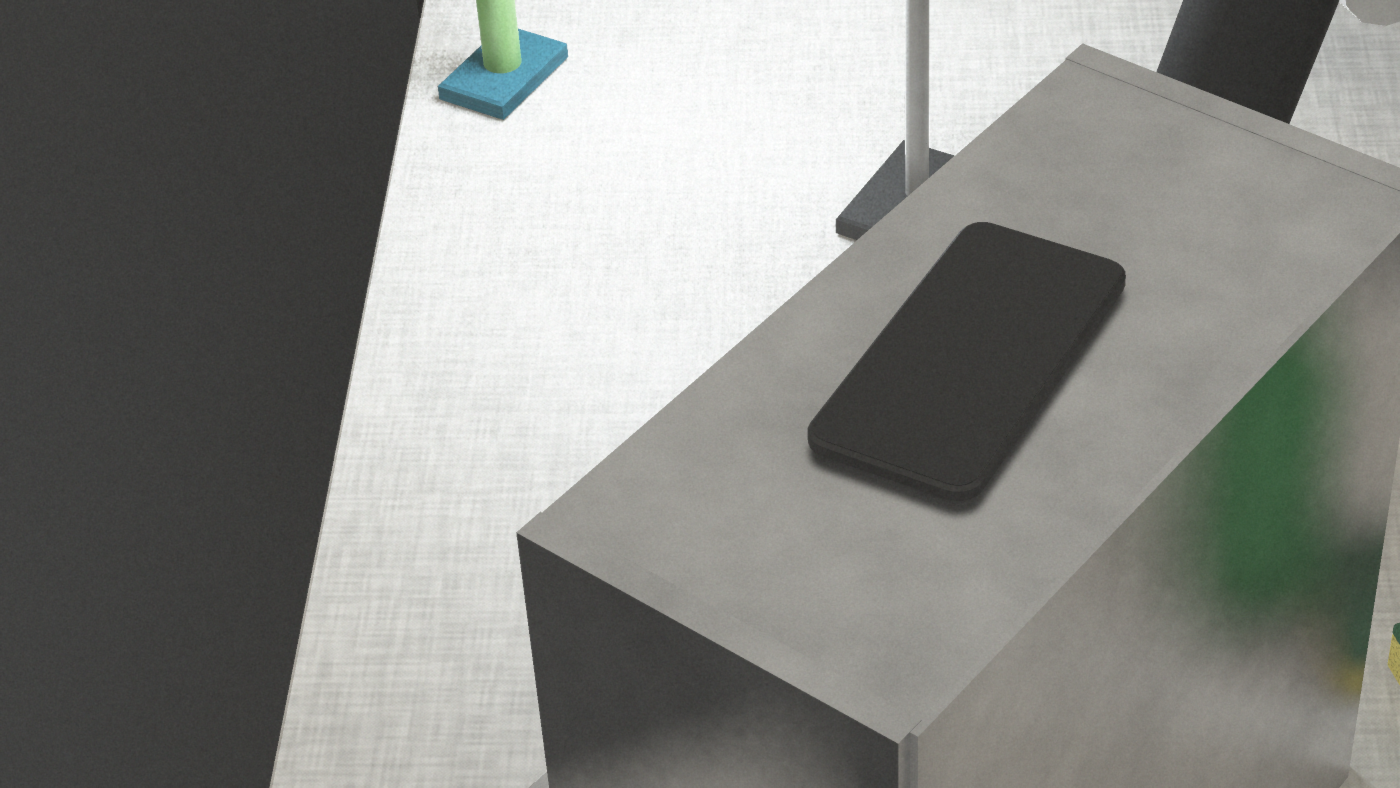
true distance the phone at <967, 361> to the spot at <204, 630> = 5 ft
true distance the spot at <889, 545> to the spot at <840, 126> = 3 ft
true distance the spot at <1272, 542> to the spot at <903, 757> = 1 ft
